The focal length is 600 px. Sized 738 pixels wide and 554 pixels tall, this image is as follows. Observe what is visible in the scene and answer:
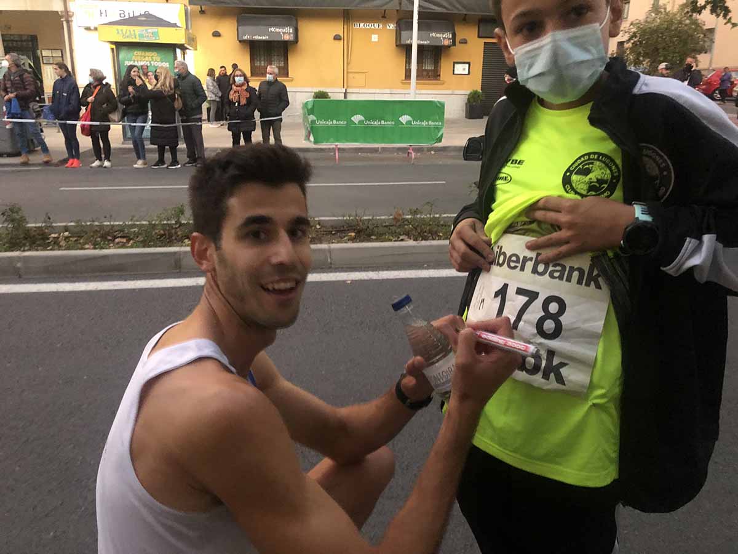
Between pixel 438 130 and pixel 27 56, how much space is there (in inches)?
761

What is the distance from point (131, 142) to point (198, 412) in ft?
49.5

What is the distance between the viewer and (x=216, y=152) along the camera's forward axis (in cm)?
166

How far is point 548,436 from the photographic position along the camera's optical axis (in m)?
1.39

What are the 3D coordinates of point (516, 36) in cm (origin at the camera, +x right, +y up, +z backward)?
(36, 59, -148)

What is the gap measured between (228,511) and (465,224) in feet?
2.99

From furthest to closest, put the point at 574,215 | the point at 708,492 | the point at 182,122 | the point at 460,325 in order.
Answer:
the point at 182,122, the point at 708,492, the point at 460,325, the point at 574,215

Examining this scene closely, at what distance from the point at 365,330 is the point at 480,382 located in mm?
2947

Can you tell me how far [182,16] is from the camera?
19.6 metres

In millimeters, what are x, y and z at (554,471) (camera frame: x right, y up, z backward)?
(427, -447, -1386)

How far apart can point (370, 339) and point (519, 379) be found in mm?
2693

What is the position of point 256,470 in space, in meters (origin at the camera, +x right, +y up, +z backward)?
(-0.23, -0.39, -1.20)

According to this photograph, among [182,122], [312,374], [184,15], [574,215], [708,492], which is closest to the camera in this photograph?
[574,215]

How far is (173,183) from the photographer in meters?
10.1

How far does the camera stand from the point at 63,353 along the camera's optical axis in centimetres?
387

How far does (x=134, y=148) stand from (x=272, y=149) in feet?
39.4

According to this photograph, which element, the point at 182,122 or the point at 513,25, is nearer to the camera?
the point at 513,25

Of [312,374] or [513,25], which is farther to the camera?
[312,374]

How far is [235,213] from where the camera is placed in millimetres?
1499

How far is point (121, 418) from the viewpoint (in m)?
1.36

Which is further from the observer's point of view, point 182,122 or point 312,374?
point 182,122

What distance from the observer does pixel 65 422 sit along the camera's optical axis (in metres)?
3.12

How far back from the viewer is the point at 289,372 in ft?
12.0
